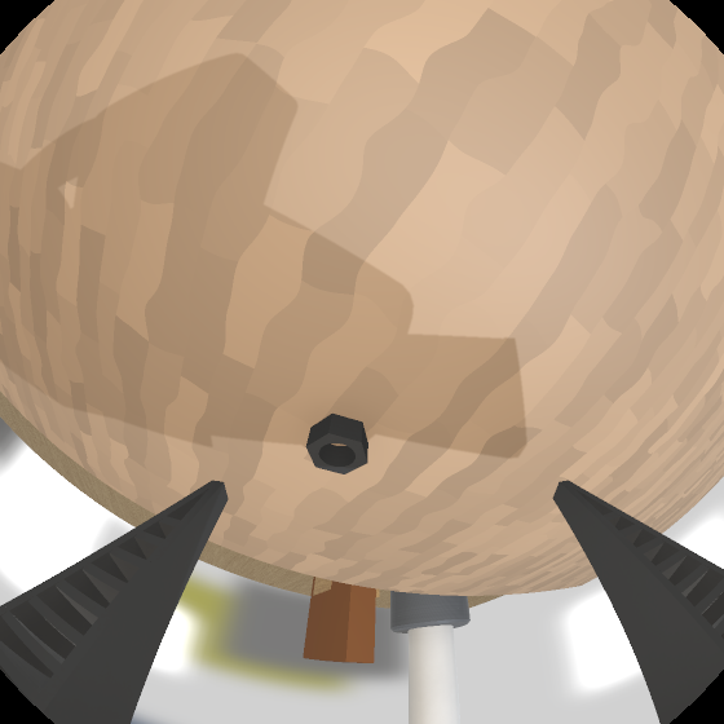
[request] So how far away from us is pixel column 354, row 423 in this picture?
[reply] 8.3 centimeters
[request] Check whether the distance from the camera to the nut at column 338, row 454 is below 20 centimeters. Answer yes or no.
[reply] yes
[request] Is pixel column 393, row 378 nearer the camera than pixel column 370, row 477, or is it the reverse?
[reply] pixel column 393, row 378
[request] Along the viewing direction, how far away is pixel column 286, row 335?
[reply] 7.2 centimeters
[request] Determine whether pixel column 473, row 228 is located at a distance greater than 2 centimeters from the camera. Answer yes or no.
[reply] yes
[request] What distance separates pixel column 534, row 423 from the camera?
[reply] 8.4 centimeters
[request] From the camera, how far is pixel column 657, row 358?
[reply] 6.9 centimeters
